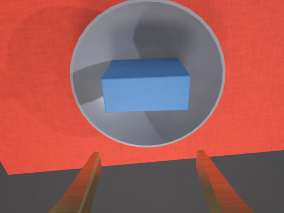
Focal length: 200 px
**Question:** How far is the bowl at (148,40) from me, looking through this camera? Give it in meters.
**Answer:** The bowl at (148,40) sits about 0.246 m away.

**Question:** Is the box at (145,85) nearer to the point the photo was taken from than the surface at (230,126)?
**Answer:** Yes.

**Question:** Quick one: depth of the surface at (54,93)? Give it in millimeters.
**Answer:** About 283 mm.

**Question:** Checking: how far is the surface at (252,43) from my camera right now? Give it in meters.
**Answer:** It's about 0.252 m away.

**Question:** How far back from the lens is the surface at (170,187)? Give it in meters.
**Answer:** Roughly 0.366 m.

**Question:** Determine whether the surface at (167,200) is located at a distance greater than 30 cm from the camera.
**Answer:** Yes.

